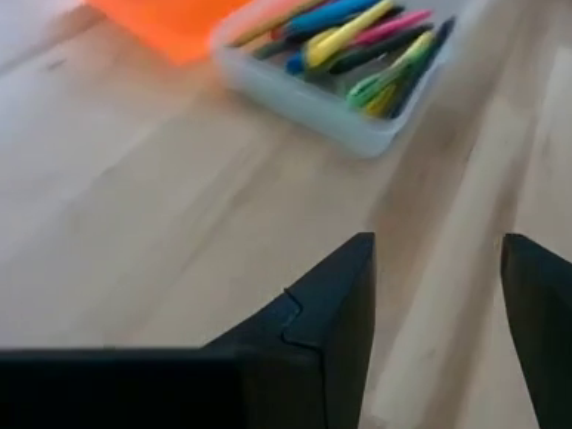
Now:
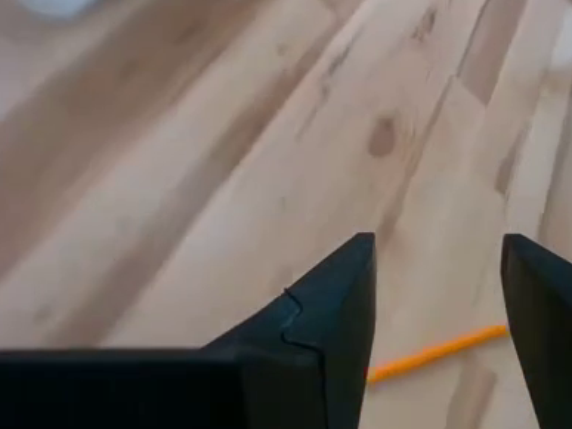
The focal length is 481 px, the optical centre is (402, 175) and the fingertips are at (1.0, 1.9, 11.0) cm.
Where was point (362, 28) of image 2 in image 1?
[553, 117]
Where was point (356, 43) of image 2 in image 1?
[553, 128]
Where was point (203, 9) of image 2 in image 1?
[450, 127]
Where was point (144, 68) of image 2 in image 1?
[430, 173]
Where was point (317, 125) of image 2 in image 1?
[552, 195]
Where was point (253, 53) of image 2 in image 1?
[489, 150]
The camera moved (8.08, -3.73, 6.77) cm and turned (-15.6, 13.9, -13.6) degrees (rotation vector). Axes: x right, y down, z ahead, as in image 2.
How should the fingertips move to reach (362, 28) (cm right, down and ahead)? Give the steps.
Same point in image 1: (553, 117)
Lens distortion: small
With the camera's turn undone = (553, 117) rotated by (15.6, -13.9, 13.6) degrees = (463, 8)
Disparity in x = 463 - 362 = 101 px
Pixels from centre = 463 - 402 = 61 px
Depth = (focal length × move right - pixels from centre × move ahead) / disparity = (481 × 8.08 - 61 × 6.77) / 101 = (3886.48 - 412.97) / 101 = 3473.51 / 101 = 34.4 cm
Right of the camera = (x - centre x) × depth / focal length = (362 - 402) × 34.4 / 481 = -2.9 cm
Down from the camera = (y - centre y) × depth / focal length = (28 - 175) × 34.4 / 481 = -10.5 cm
Offset = (right, down, depth) - fingertips = (-2.9, -10.5, 34.4) - (1.0, 1.9, 11.0) = (-3.9, -12.4, 23.4) cm
Is that point where the fingertips would close? no
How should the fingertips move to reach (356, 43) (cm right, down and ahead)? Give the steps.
Same point in image 1: (553, 128)
Lens distortion: small
With the camera's turn undone = (553, 128) rotated by (15.6, -13.9, 13.6) degrees = (459, 20)
Disparity in x = 459 - 356 = 103 px
Pixels from centre = 459 - 402 = 57 px
Depth = (focal length × move right - pixels from centre × move ahead) / disparity = (481 × 8.08 - 57 × 6.77) / 103 = (3886.48 - 385.89) / 103 = 3500.59 / 103 = 34.0 cm
Right of the camera = (x - centre x) × depth / focal length = (356 - 402) × 34.0 / 481 = -3.3 cm
Down from the camera = (y - centre y) × depth / focal length = (43 - 175) × 34.0 / 481 = -9.3 cm
Offset = (right, down, depth) - fingertips = (-3.3, -9.3, 34.0) - (1.0, 1.9, 11.0) = (-4.3, -11.2, 23.0) cm
Is that point where the fingertips would close? no
